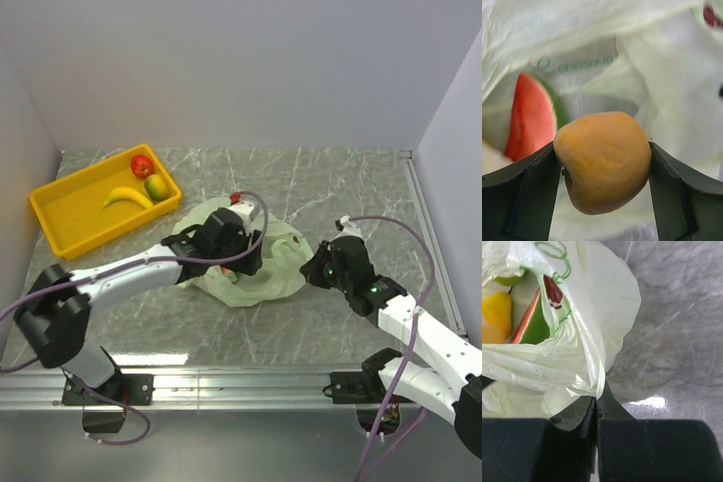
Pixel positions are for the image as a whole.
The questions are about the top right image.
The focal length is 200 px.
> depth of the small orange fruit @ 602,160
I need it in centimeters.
11.1
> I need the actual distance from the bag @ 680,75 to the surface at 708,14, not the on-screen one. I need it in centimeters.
10.5
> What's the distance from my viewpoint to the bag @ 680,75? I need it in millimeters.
283
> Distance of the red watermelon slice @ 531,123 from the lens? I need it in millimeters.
220
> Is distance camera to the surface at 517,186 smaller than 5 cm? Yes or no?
no
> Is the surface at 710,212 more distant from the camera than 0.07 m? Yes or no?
no
